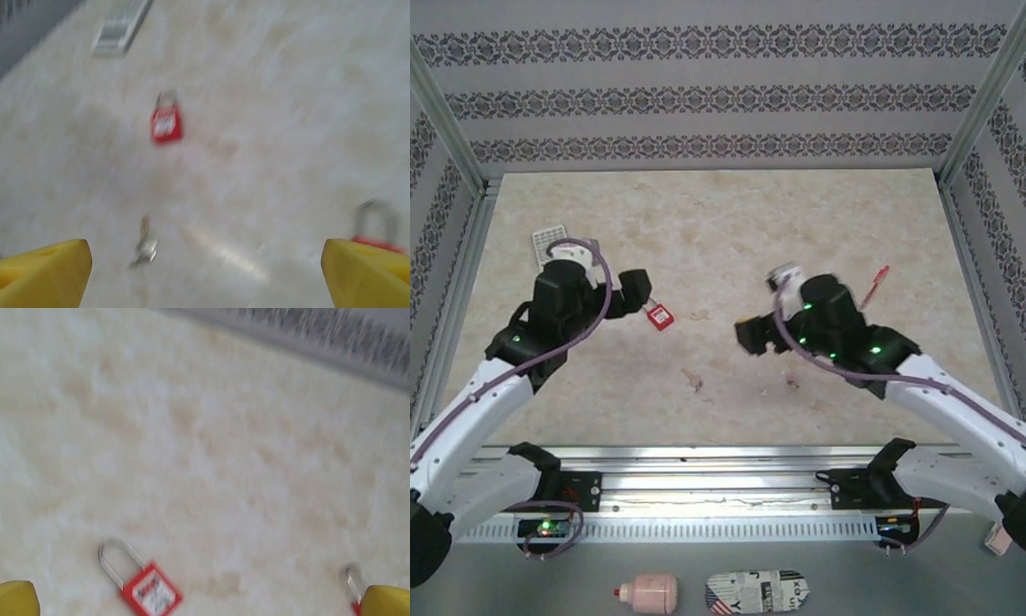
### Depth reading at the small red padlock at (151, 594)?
27.3 cm

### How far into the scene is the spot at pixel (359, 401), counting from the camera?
65.9 cm

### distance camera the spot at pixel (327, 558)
40.8 cm

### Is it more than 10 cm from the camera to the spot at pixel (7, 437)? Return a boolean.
true

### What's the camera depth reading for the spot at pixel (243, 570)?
34.7 cm

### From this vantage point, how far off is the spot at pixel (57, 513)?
29.4 cm

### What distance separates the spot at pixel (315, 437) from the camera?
53.1 cm

